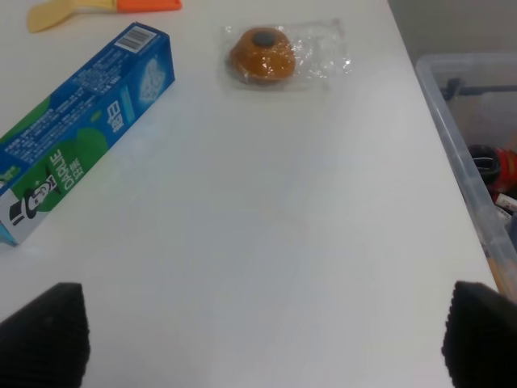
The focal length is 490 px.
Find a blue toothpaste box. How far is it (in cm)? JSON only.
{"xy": [58, 141], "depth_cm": 40.0}
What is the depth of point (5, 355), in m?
0.084
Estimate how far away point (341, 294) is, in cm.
39.8
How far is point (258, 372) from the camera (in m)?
0.357
